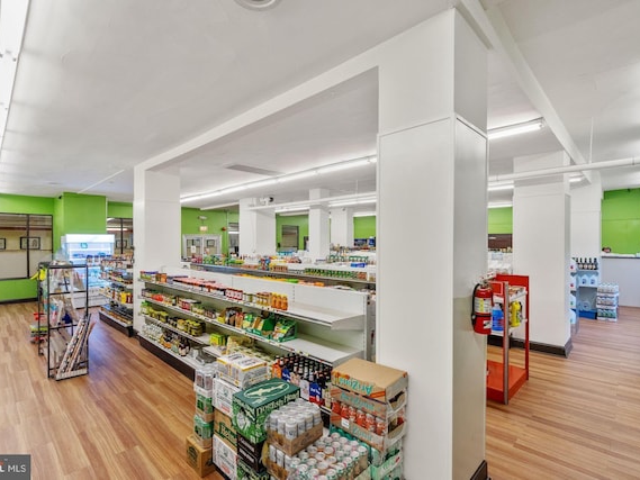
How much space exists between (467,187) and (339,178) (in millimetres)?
6035

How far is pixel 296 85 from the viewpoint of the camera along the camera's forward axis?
130 inches

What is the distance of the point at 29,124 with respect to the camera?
424 centimetres

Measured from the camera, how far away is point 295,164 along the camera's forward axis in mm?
6853

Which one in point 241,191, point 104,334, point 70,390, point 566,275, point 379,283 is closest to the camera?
point 379,283

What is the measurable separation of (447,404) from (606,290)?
26.7ft

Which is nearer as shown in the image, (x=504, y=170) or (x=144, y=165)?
(x=144, y=165)

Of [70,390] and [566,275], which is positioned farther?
[566,275]

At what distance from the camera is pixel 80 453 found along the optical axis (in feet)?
9.43

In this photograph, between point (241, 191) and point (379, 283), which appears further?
point (241, 191)

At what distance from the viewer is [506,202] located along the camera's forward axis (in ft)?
45.7

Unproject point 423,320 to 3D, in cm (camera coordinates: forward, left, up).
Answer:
(221, -68, -54)

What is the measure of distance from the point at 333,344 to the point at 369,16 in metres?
2.68

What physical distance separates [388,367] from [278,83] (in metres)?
2.76

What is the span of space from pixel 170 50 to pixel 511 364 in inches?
215

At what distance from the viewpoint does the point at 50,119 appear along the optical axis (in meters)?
4.11

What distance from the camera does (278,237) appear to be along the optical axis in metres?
20.3

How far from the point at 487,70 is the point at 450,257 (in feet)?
5.86

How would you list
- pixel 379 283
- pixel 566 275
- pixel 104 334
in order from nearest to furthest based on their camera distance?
1. pixel 379 283
2. pixel 566 275
3. pixel 104 334

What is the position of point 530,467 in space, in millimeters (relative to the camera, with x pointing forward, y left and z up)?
(2771, -1732, -1875)

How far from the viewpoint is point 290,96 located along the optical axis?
3.39 m

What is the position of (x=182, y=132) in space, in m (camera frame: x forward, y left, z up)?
(4.67, 1.96, 1.54)

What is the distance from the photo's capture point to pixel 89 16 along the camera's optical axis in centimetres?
226
